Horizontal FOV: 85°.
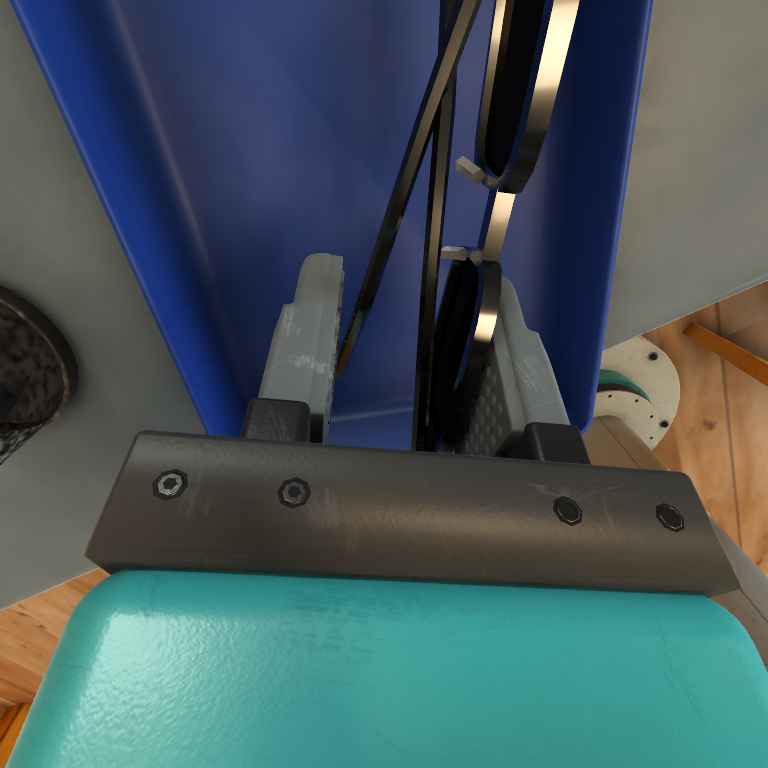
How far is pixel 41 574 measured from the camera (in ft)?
0.947

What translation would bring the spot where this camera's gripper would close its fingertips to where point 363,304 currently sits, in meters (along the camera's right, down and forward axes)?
(-0.010, 0.002, -0.025)

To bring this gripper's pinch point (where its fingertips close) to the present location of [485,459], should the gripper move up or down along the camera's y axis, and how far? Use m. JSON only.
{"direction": "down", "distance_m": 0.034}

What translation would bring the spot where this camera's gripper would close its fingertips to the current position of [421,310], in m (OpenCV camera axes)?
(0.004, 0.003, -0.025)

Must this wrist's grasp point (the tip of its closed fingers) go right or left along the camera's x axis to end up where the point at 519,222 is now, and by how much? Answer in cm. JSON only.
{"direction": "right", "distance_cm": 5.3}

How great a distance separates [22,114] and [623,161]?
21.4cm

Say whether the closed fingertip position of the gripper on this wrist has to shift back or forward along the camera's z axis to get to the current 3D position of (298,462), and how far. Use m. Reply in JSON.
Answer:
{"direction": "back", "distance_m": 0.064}

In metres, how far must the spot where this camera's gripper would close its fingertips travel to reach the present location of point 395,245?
0.065

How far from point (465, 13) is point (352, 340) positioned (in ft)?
0.238

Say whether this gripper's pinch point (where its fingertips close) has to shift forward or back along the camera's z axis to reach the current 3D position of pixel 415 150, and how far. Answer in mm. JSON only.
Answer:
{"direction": "back", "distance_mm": 44}

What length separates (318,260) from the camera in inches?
4.28

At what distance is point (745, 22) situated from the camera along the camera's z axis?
15.0 centimetres

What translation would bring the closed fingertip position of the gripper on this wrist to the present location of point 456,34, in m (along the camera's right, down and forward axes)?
(0.008, -0.042, -0.053)

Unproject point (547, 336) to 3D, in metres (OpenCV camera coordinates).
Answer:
(0.080, -0.023, 0.205)

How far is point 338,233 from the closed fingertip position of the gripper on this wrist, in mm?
69

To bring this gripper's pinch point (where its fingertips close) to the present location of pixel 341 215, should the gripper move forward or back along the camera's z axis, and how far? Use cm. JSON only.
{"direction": "forward", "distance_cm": 4.5}

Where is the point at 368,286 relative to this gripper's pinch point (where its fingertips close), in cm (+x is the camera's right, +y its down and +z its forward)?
(-0.9, -0.2, -2.9)

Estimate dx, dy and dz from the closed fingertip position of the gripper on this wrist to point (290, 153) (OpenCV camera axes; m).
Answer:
(-0.041, -0.068, 0.033)

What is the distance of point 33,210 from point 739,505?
6.450 ft

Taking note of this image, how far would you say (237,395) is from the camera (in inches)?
8.19
